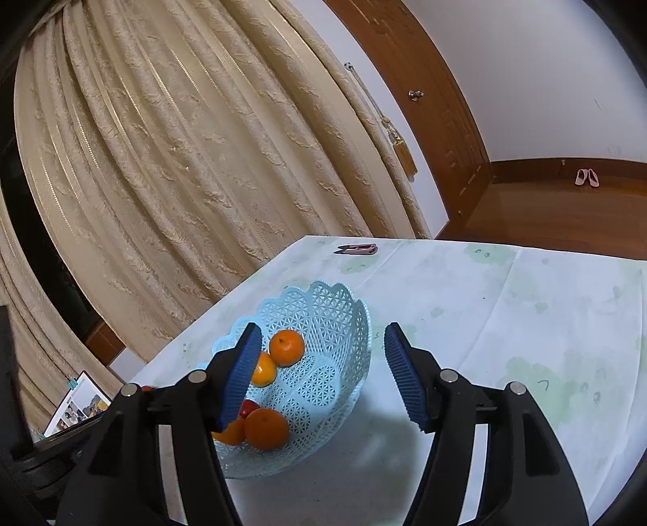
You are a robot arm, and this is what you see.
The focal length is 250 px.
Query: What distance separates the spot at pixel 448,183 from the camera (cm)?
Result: 141.4 cm
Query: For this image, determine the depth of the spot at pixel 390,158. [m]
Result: 0.878 m
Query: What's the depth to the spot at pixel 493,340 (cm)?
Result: 15.3 cm
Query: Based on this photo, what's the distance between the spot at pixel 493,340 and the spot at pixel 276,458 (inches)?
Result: 7.5 in
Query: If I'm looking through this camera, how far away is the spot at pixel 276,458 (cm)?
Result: 14.5 cm
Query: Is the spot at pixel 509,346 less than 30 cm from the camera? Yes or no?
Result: Yes
